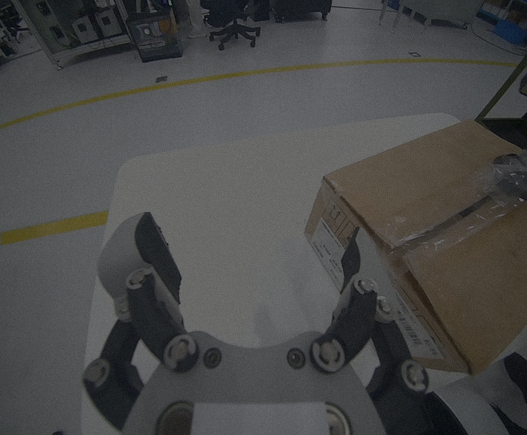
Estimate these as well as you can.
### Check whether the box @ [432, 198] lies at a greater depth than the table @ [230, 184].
No.

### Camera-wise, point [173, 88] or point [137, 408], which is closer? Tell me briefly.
Of point [173, 88] and point [137, 408], the shallower in depth is point [137, 408].

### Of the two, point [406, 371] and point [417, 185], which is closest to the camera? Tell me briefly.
Weighing point [406, 371] against point [417, 185] for camera distance, the nearer is point [406, 371].

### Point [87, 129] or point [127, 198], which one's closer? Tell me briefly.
Of point [127, 198] and point [87, 129], the lower depth value goes to point [127, 198].

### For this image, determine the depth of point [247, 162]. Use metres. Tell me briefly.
Point [247, 162] is at a depth of 0.494 m.

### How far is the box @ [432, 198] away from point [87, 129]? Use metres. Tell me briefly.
The actual distance between the box @ [432, 198] and point [87, 129] is close to 2.260 m.

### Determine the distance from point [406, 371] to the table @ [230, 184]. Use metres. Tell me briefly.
The distance separating point [406, 371] and the table @ [230, 184] is roughly 0.432 m.

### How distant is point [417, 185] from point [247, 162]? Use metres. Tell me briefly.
Straight-line distance, point [247, 162] to point [417, 185]: 0.354 m.

